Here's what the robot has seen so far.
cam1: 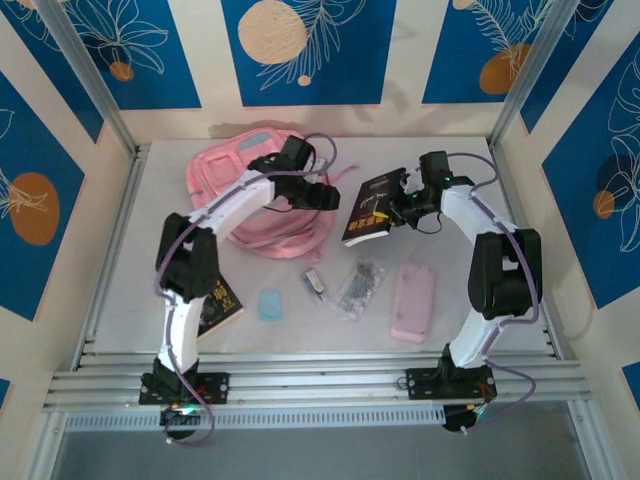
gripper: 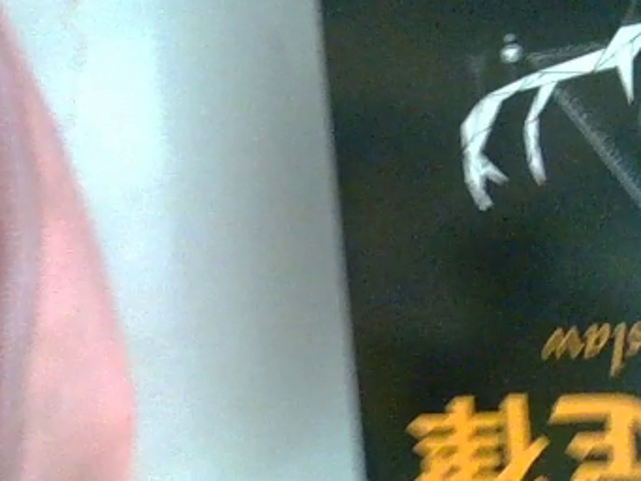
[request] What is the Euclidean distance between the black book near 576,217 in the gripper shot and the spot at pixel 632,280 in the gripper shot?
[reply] 0.017 m
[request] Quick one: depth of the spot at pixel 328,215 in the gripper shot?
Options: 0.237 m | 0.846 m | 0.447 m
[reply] 0.237 m
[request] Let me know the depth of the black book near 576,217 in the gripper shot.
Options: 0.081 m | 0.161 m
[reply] 0.161 m
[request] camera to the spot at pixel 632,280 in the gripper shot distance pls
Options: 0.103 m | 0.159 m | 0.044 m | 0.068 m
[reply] 0.159 m
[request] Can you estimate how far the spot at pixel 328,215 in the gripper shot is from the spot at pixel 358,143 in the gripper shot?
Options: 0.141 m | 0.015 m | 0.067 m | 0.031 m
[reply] 0.067 m
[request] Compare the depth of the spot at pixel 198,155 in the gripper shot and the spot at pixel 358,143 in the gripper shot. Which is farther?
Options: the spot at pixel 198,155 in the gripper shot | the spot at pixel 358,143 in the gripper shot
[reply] the spot at pixel 198,155 in the gripper shot
